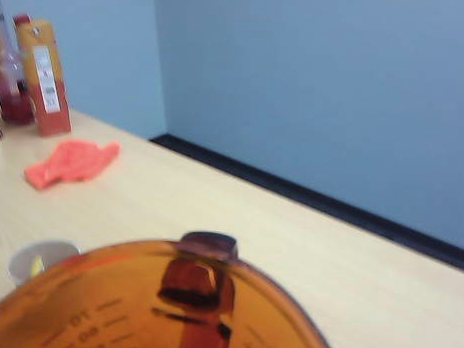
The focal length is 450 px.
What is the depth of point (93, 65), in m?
2.35
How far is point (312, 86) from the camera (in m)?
1.85
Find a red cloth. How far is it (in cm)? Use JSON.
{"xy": [77, 160], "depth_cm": 85.9}
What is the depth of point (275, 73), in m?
1.97
